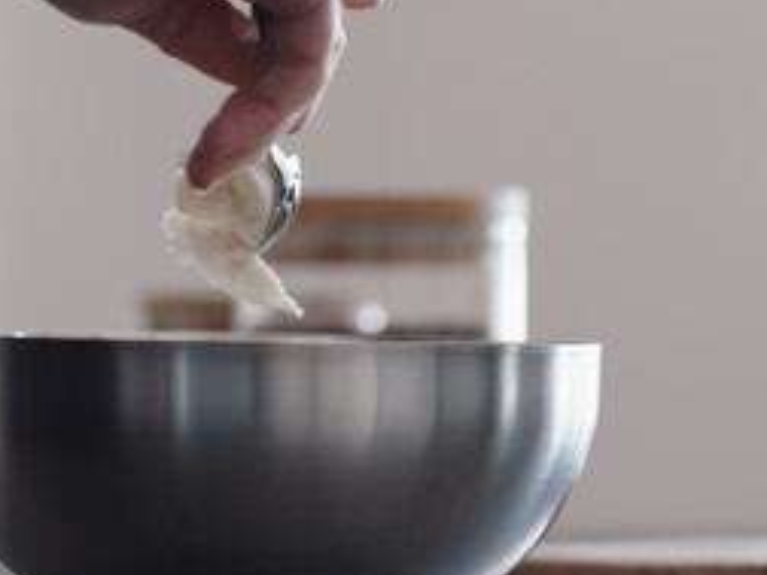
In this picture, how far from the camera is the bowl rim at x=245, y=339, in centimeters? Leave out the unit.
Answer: 110.6
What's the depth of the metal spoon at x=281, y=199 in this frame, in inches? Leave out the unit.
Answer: 46.7
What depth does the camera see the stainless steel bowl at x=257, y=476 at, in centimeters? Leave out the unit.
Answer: 107.1
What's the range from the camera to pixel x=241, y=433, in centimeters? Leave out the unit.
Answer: 107.0
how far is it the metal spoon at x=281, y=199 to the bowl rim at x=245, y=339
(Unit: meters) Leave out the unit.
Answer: 0.096
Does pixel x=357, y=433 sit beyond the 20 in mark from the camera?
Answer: yes
